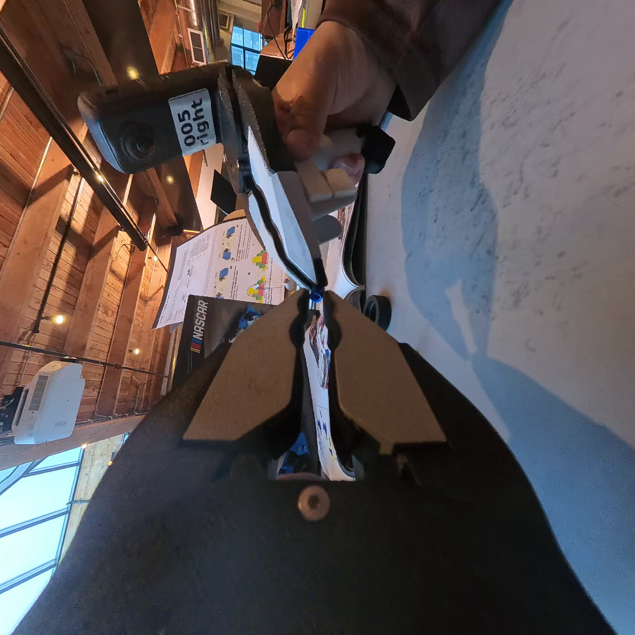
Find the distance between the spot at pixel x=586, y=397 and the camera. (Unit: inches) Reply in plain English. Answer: The spot at pixel x=586, y=397 appears at a camera distance of 4.2 inches.
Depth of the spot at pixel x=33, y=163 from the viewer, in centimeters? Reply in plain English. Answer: The estimated depth of the spot at pixel x=33, y=163 from the camera is 309.6 centimeters.
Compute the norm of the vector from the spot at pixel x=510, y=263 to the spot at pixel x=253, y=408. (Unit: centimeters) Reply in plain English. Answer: The 3D distance between the spot at pixel x=510, y=263 and the spot at pixel x=253, y=408 comes to 15.3 centimeters.
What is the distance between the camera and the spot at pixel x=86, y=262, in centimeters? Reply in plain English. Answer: From the lens, the spot at pixel x=86, y=262 is about 416.7 centimeters away.
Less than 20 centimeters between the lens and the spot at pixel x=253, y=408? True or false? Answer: true
